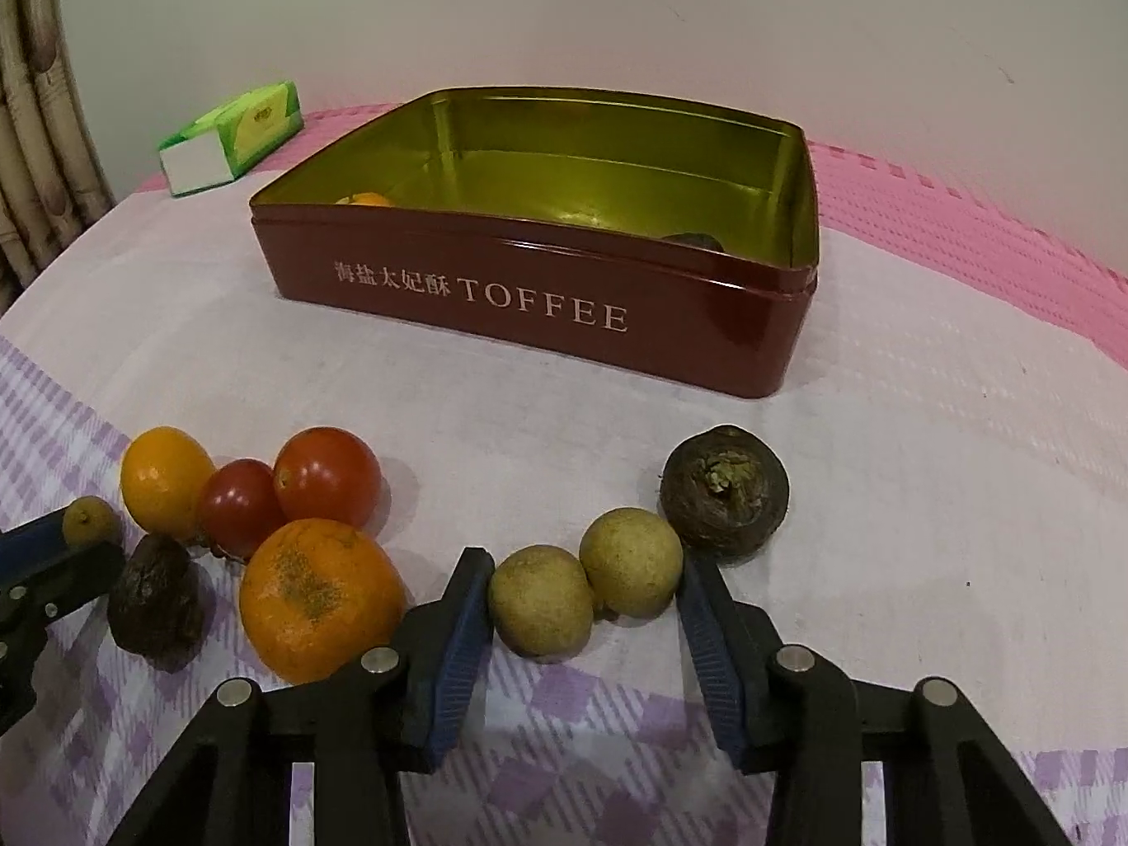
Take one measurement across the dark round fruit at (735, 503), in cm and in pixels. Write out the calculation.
Physical span ≈ 3.3 cm
Edge pixels: (678, 446), (769, 537)
Span in the image = √((769 - 678)² + (537 - 446)²) = 129 px
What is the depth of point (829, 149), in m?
0.32
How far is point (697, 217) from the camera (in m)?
0.24
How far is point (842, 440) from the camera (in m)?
0.15
